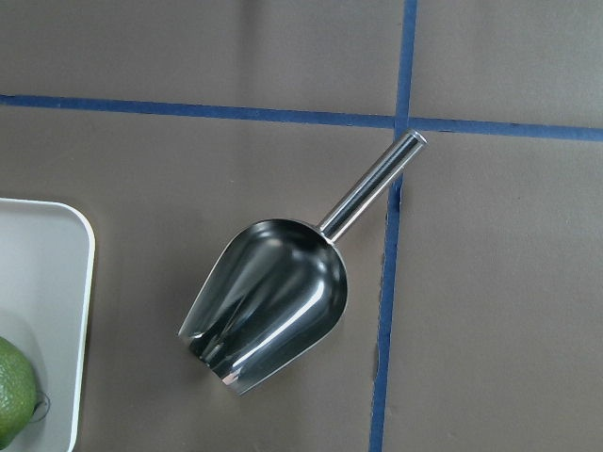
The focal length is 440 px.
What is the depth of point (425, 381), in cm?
34.8
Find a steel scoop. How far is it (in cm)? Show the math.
Pixel: (272, 300)
Edge pixels: (203, 363), (425, 141)
Span in pixels = sqrt((425 - 203)**2 + (363 - 141)**2) = 314 px
Actual span ~ 23.7 cm
Depth = focal length * actual span / span in pixels = 440 * 23.7 / 314 = 33.2 cm
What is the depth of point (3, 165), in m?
0.375
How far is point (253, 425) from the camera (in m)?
0.357
